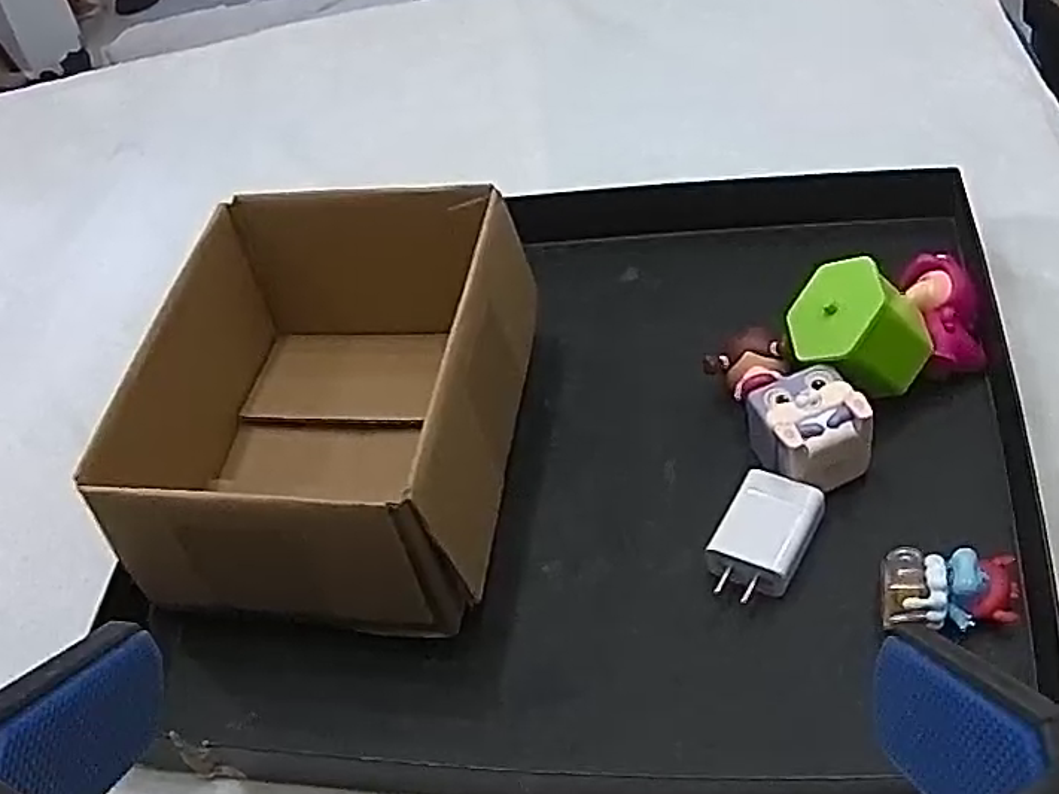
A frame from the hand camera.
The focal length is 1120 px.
If a short strip of tape had to go all the way around its width, which is it more likely to reach around, the cardboard box at (304, 434) or the green hexagonal block at (851, 319)? The green hexagonal block.
Could a hand that only just wraps around the cardboard box at (304, 434) manage to wrap around the green hexagonal block at (851, 319)? Yes.
Is the strip of image to the left of the green hexagonal block at (851, 319) narrower than the strip to its right? No.
